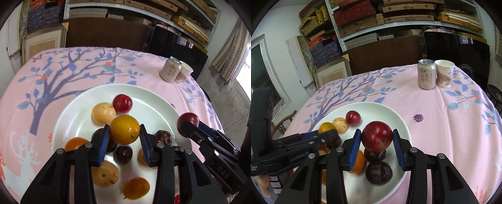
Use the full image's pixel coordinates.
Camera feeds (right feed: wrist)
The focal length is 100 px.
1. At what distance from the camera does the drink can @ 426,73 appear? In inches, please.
9.9 in
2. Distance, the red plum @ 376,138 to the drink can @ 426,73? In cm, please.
24.9 cm
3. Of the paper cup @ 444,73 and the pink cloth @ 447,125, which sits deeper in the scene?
The paper cup
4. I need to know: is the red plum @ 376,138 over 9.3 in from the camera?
Nope
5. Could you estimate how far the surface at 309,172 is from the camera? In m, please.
0.042 m
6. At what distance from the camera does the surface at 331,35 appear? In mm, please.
1118 mm
